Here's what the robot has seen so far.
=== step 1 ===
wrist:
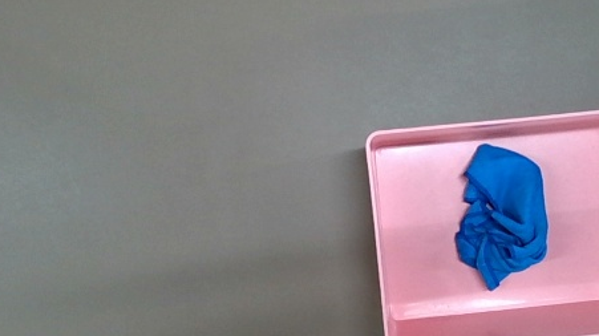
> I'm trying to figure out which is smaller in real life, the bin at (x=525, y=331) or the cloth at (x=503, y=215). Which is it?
the cloth
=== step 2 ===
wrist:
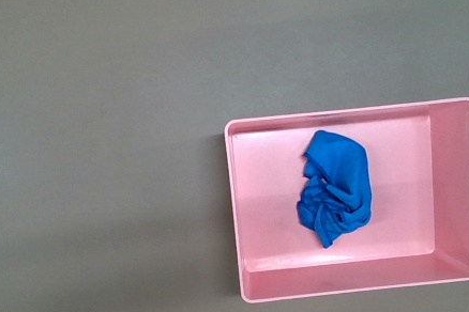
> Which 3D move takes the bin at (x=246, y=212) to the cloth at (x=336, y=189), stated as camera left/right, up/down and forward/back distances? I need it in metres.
0.125 m right / 0.033 m up / 0.047 m back
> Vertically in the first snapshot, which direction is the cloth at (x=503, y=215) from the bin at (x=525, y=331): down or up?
up
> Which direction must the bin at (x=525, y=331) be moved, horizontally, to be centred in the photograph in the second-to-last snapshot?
left
